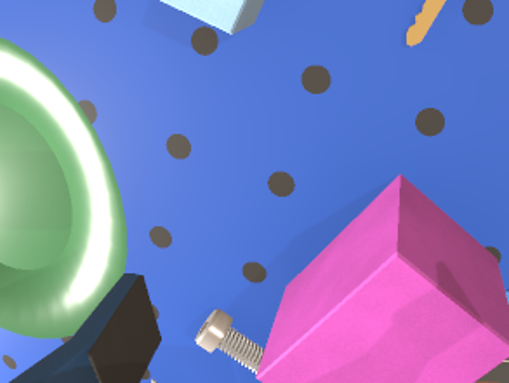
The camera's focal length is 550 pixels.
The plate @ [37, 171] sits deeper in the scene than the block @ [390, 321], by 78 millimetres.
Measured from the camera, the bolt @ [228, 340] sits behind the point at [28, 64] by 32 millimetres.
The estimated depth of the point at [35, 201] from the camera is 242 millimetres.
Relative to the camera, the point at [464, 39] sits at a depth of 171 millimetres.
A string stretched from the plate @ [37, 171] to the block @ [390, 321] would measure 164 millimetres.
